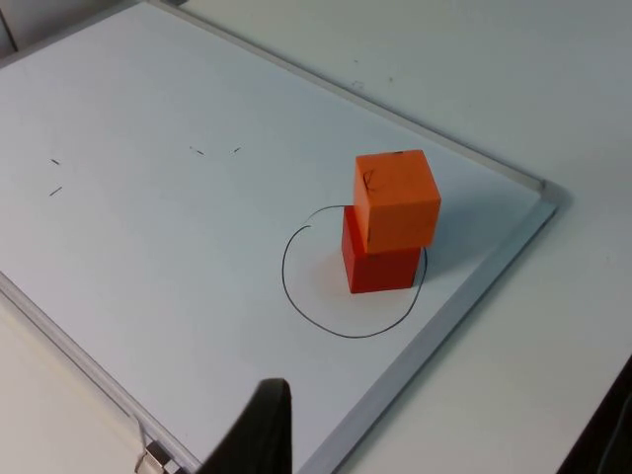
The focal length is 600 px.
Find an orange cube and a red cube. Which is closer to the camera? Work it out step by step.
Orange cube: pixel (396, 193), depth ≈ 41.6 cm
Red cube: pixel (385, 271), depth ≈ 46.6 cm
Comparison: 41.6 < 46.6
Answer: orange cube
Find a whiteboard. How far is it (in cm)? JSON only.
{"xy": [168, 153], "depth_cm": 59.4}
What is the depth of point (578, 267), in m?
0.51
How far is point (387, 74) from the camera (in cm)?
69.5
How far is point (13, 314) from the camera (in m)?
0.47
